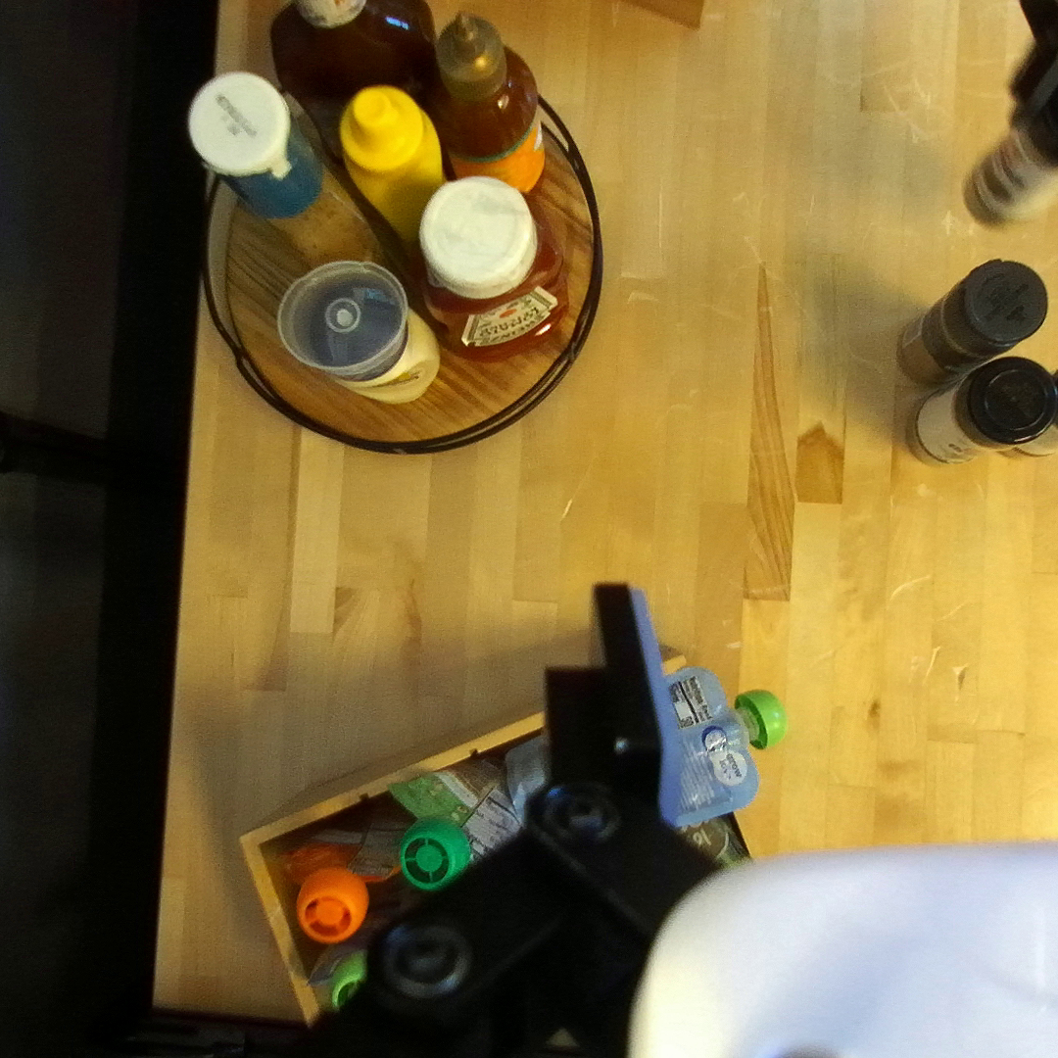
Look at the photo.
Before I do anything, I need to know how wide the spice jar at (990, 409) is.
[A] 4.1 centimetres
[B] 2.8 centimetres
[A] 4.1 centimetres

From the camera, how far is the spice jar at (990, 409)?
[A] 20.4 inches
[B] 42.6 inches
[A] 20.4 inches

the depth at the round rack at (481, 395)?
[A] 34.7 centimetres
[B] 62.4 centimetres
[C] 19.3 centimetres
[B] 62.4 centimetres

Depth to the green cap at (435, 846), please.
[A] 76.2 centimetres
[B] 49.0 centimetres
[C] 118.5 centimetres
[B] 49.0 centimetres

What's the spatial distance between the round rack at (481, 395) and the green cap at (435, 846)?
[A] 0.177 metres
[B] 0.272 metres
[B] 0.272 metres

